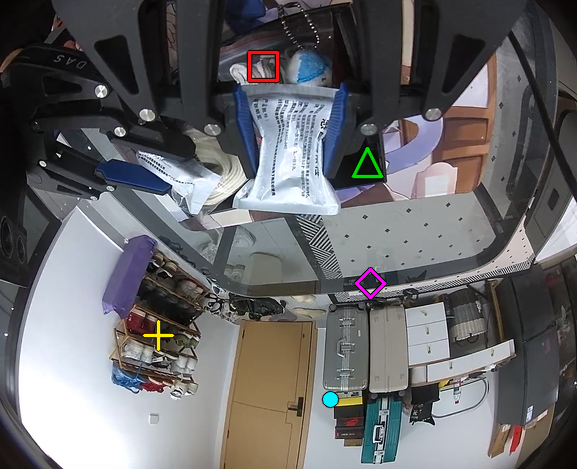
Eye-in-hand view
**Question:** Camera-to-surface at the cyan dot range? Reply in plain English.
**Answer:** Roughly 1.336 m.

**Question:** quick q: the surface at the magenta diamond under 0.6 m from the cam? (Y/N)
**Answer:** Y.

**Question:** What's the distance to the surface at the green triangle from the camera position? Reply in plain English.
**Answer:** The camera is 0.149 m from the surface at the green triangle.

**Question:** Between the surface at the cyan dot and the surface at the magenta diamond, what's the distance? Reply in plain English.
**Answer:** Approximately 1.492 m.

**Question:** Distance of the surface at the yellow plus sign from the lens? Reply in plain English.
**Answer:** It's about 1.253 m away.

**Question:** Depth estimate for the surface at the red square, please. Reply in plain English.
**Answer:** 0.104 m, roughly.

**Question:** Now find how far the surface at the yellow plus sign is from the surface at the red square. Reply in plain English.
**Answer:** The distance is about 1.709 m.

